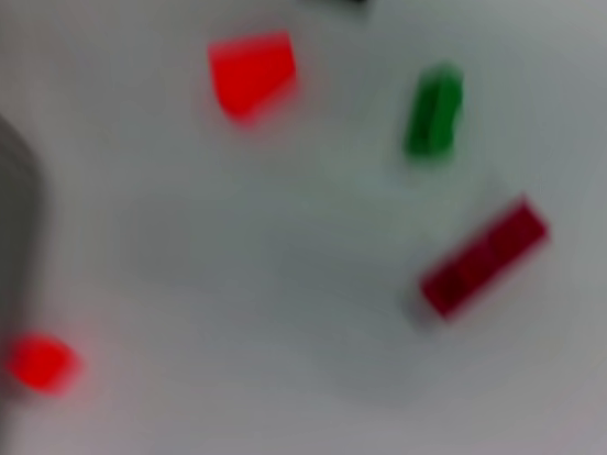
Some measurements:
The bright red block at 252,74 less wide than 70 mm?
Answer: Yes
The bright red block at 252,74 — depth? No need to be exact.
Answer: About 249 mm
